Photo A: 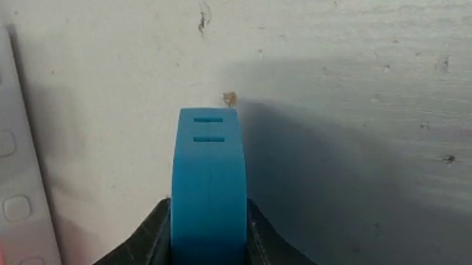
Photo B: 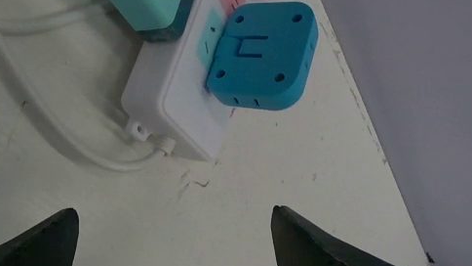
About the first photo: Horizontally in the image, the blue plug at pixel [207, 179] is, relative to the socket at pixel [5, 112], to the right.
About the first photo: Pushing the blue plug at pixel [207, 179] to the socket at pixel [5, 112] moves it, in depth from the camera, farther
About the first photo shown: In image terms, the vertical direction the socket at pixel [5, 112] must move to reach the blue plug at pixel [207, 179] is down.
